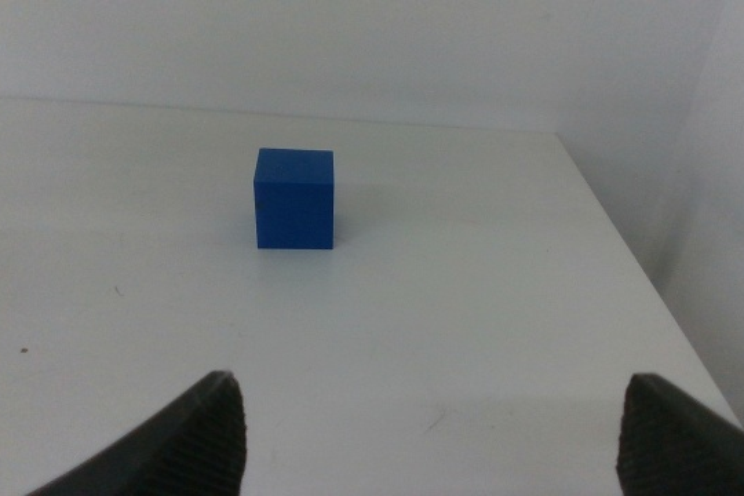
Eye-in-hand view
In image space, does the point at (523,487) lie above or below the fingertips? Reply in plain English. The point at (523,487) appears below the fingertips in the picture.
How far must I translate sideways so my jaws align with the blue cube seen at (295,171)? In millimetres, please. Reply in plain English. The lateral move that lines the hand up with the blue cube seen at (295,171) is 80 mm left.
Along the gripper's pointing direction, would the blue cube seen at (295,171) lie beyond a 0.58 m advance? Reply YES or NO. NO
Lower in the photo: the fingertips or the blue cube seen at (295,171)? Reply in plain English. The fingertips are lower in the photo.
